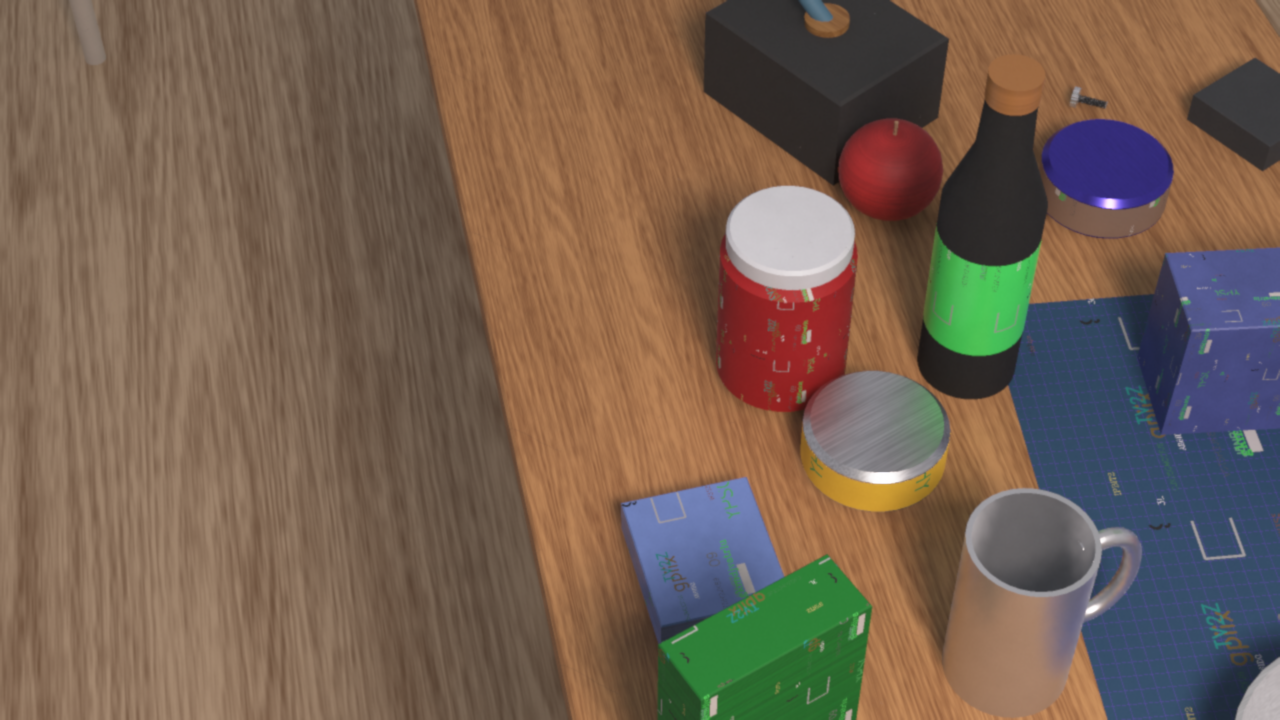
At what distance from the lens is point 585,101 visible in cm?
140.7

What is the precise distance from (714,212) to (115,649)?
105.9cm

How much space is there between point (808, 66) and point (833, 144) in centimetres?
5.3

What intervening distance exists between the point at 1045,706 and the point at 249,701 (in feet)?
3.87

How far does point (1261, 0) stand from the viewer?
2.82m

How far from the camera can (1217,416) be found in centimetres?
119.4

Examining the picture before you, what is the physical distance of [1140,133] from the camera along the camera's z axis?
1.33m

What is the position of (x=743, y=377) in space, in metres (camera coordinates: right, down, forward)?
(0.061, 0.010, 1.200)

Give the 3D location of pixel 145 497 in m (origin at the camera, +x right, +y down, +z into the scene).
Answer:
(-0.548, 0.152, 2.244)

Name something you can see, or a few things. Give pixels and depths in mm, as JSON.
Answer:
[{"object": "can", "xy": [874, 441], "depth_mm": 1157}, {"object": "box", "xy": [1243, 112], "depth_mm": 1360}]

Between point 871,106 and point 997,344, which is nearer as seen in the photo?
point 997,344

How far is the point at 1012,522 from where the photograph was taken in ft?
3.46

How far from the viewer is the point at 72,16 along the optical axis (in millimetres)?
2806

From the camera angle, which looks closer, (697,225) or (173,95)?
(697,225)

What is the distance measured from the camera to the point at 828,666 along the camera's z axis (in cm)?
94.1

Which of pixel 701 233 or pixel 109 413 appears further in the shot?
pixel 109 413

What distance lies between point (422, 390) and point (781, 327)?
4.065 ft

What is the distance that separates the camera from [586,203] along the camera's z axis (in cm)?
133.9
